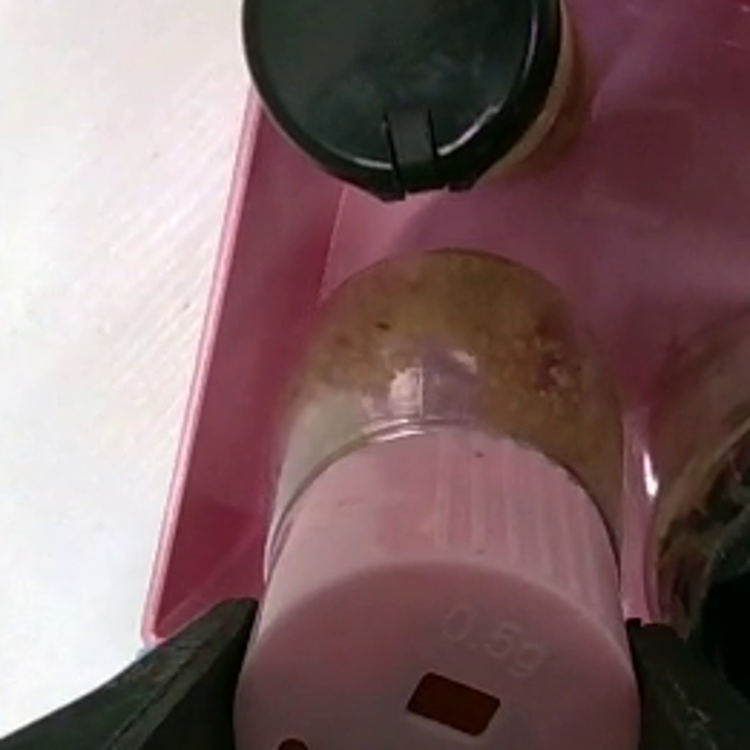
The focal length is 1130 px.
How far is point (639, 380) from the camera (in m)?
0.257
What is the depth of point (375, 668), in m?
0.123
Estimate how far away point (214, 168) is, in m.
0.257
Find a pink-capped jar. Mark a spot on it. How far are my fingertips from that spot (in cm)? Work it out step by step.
Where the fingertips would meet: at (442, 636), depth ~ 14.9 cm
Pink-capped jar: at (435, 714), depth ~ 12.5 cm
Ahead = object depth - fingertip depth = 12.5 - 14.9 = -2.4 cm
Right of the fingertips ~ 0.0 cm
Down from the fingertips ~ 0.6 cm
Straight-line distance = sqrt(ahead**2 + right**2 + down**2) = sqrt((-2.4)**2 + 0.0**2 + 0.6**2) = 2.5 cm
